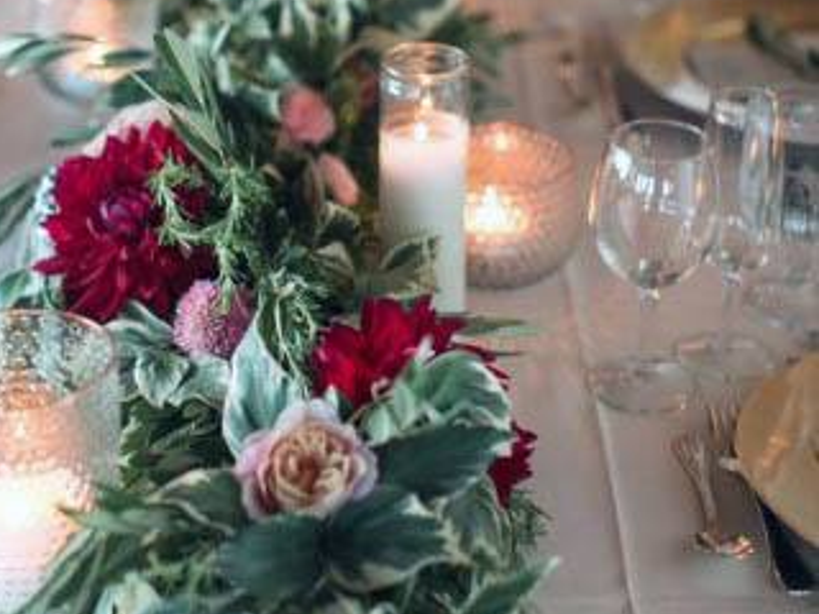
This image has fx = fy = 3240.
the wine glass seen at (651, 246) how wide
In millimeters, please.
66 millimeters.
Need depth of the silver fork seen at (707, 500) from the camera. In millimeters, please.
1859 millimeters.
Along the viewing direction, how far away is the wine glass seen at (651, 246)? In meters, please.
1.935 meters.
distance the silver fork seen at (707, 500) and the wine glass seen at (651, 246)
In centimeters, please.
16.2 centimeters.
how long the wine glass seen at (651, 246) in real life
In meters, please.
0.173 meters.
